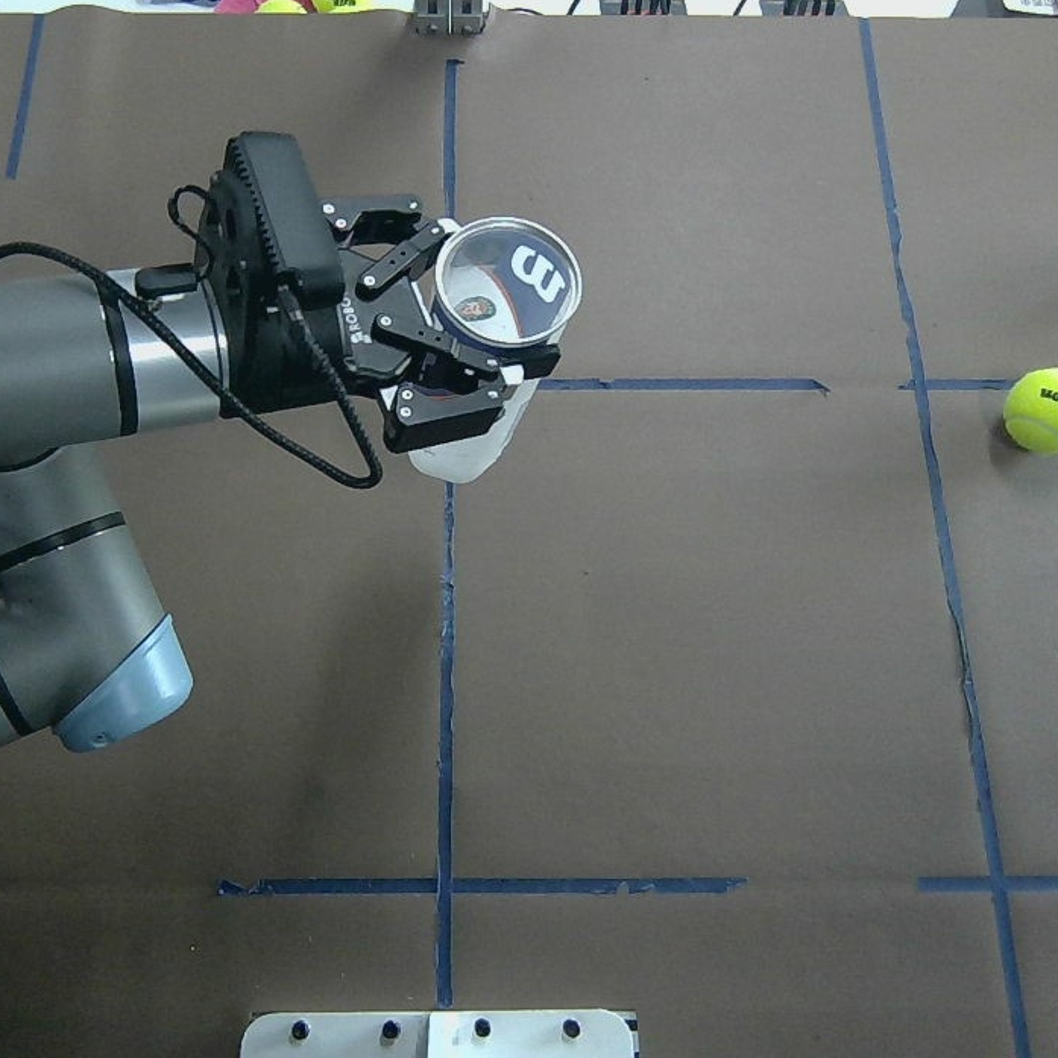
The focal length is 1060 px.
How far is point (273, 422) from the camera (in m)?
0.87
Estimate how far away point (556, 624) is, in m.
0.82
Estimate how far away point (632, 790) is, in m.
0.78
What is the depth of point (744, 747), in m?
0.79
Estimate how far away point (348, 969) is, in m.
0.74
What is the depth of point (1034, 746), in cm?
79.2
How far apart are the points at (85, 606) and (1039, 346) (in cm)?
80.1
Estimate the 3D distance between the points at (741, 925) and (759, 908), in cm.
1.8
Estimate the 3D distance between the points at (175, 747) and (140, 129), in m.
0.57
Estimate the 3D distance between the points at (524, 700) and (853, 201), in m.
0.55
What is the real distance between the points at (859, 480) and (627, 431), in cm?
19.3
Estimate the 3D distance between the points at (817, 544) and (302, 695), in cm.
42.4
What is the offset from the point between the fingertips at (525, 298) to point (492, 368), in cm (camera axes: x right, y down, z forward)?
-1.9, 4.4, -4.5
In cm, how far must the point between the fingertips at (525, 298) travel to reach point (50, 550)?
28.2
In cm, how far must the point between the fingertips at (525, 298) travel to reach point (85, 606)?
28.3
